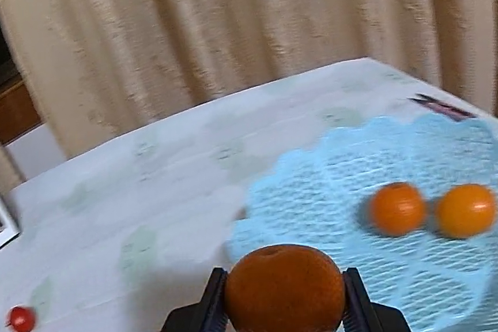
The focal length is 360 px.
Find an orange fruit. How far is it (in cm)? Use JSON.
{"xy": [284, 291], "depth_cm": 9.8}
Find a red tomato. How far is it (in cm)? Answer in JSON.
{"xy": [21, 320], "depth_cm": 23.9}
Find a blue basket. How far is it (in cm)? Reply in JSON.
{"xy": [492, 294], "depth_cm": 17.9}
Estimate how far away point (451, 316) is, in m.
0.18
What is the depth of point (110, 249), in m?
0.32
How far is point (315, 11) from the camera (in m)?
0.73
